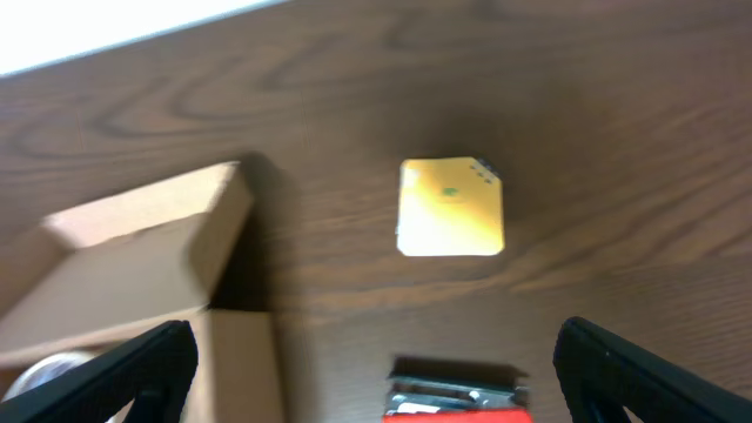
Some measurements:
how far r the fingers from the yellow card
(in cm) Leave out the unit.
22.3

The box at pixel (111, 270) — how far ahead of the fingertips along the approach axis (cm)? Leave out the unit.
18.6

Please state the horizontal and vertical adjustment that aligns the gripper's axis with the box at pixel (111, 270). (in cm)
21.4 left, then 10.2 down

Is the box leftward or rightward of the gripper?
left

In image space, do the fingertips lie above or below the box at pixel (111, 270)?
below

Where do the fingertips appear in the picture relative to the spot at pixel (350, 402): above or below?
above

